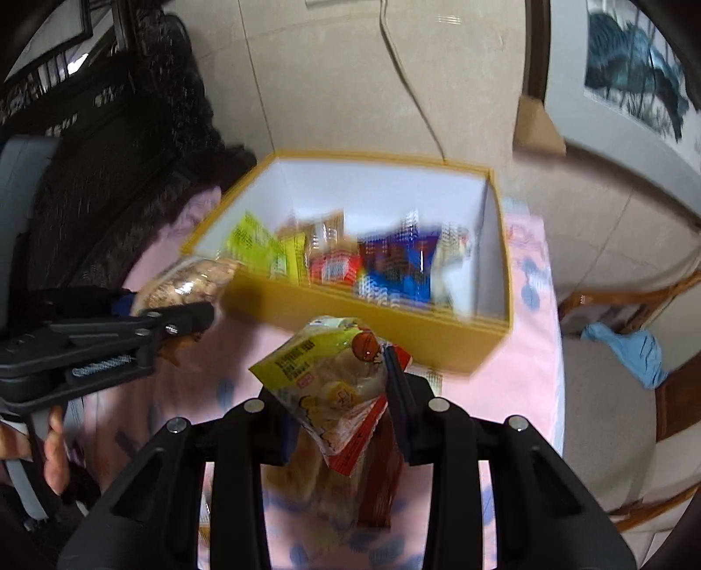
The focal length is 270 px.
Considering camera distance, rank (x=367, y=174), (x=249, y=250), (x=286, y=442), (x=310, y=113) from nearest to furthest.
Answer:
(x=286, y=442), (x=249, y=250), (x=367, y=174), (x=310, y=113)

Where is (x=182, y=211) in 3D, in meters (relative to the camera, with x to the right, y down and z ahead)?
(-0.385, -0.175, 0.524)

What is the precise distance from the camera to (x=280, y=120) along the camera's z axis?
453 mm

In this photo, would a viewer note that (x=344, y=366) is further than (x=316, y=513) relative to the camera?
No

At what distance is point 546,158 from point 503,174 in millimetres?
98

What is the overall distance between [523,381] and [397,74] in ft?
1.555

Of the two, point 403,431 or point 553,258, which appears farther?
point 553,258

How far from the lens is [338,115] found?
16.60 inches

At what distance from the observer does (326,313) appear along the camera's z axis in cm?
23.1

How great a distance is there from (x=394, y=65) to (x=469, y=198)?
251mm

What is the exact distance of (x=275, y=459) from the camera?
0.214 ft

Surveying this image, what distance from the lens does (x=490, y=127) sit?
355mm

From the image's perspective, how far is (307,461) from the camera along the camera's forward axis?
0.656 feet

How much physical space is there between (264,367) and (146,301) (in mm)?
106

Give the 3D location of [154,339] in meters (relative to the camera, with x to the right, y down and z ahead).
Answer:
(-0.091, 0.025, 0.102)

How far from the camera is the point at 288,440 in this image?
7.2cm

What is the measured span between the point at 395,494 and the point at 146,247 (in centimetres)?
59.4

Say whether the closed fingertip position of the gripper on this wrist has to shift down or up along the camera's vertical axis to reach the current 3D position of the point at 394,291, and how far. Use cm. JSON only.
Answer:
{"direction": "up", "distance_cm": 3.3}

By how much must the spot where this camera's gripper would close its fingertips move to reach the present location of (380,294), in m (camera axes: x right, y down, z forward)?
(0.029, -0.029, 0.122)

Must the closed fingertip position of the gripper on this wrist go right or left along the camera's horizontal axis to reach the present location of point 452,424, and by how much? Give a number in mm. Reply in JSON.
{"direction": "right", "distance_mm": 29}

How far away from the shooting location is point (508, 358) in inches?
10.33

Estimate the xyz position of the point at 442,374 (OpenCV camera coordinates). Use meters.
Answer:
(0.101, 0.093, 0.265)

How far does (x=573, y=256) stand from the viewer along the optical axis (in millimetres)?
487

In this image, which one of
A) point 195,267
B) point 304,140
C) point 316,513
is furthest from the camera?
point 304,140

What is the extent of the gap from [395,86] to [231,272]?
40.4 centimetres

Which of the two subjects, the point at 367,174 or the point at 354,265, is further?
the point at 367,174

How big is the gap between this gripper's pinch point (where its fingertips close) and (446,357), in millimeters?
136
